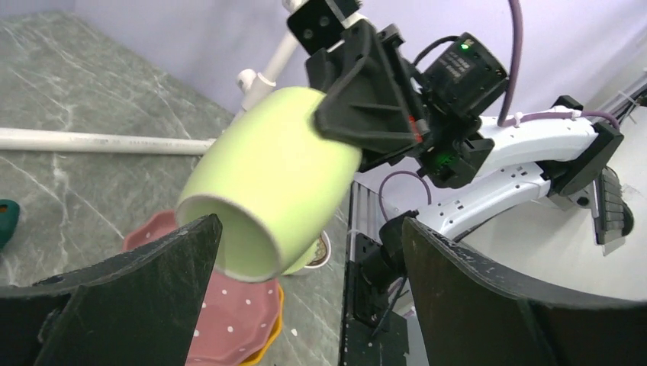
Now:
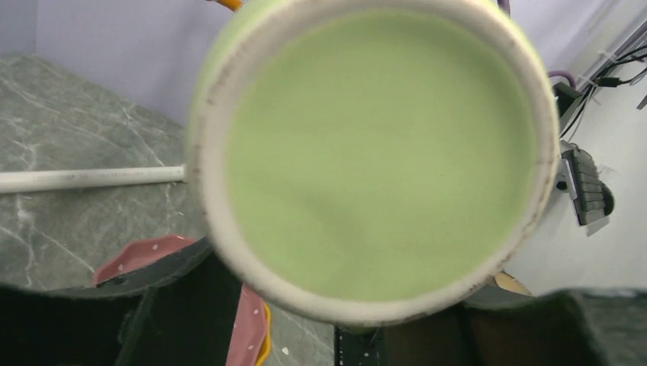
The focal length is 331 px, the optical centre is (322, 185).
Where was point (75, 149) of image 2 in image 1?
[108, 114]
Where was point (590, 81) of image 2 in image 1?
[631, 99]
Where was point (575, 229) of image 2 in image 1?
[590, 247]
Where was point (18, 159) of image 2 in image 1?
[56, 118]
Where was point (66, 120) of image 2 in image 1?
[101, 83]
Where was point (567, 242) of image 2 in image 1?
[577, 258]
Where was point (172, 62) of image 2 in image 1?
[206, 34]
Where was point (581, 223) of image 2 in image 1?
[598, 242]
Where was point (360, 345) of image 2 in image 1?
[365, 334]
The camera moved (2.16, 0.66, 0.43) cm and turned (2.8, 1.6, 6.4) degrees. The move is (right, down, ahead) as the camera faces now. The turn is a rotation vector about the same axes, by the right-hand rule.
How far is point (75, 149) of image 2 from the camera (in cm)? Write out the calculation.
Same point in image 1: (108, 114)
Lens distortion: small
Without the rotation = (108, 114) rotated by (-2.8, -1.6, -6.4) degrees = (91, 155)
Disparity in x = 91 - 75 = 16 px
Pixels from centre = 91 - 322 = -231 px
Depth = (focal length × move right - pixels from centre × move ahead) / disparity = (331 × 2.16 - (-231) × 0.43) / 16 = (714.96 - (-99.33)) / 16 = 814.29 / 16 = 50.9 cm
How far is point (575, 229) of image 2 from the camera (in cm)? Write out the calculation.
Same point in image 1: (590, 247)
Lens distortion: small
Without the rotation = (590, 247) rotated by (-2.8, -1.6, -6.4) degrees = (583, 233)
Disparity in x = 583 - 575 = 8 px, too small to triangulate
Depth by eye ≈ 110.0 cm
